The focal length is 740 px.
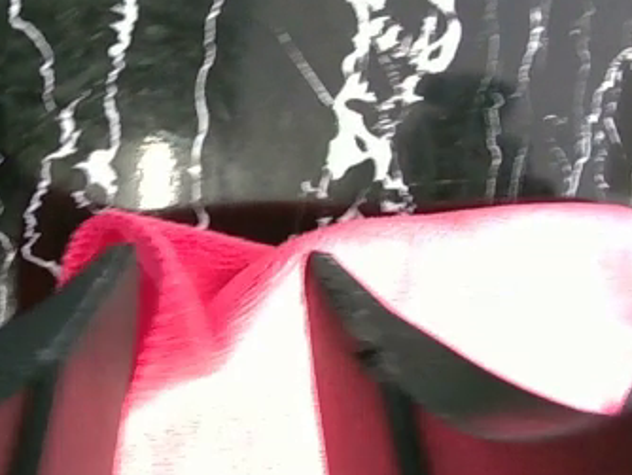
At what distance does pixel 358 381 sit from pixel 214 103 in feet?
0.388

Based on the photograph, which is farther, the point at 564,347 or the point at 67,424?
the point at 564,347

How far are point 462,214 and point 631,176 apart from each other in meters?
0.150

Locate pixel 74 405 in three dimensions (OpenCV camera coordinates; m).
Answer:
(-0.032, 0.022, 0.096)

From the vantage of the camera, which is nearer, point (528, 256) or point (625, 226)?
point (528, 256)

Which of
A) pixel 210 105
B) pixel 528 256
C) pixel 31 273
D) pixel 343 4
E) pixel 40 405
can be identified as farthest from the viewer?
pixel 528 256

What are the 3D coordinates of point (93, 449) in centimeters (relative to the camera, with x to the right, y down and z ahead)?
(-3.3, 3.2, 11.0)

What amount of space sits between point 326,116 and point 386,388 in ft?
0.506

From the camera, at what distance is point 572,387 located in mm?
338

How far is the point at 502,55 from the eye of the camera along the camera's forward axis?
0.284m

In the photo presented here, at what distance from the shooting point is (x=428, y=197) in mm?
272

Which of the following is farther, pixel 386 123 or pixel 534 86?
pixel 534 86

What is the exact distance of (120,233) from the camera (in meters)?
0.169

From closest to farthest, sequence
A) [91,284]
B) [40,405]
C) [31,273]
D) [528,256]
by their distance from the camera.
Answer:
[40,405] → [91,284] → [31,273] → [528,256]

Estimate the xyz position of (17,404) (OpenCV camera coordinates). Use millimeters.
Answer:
(-30, 17, 72)

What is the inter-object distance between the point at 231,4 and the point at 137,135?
45 mm

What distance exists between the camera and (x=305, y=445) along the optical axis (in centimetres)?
25.0

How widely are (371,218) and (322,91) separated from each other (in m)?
0.049

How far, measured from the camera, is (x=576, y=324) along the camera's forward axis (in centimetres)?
32.7

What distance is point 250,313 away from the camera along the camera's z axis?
0.604ft

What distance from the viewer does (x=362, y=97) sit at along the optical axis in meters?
0.237

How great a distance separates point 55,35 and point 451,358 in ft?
0.393

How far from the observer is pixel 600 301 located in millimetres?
337
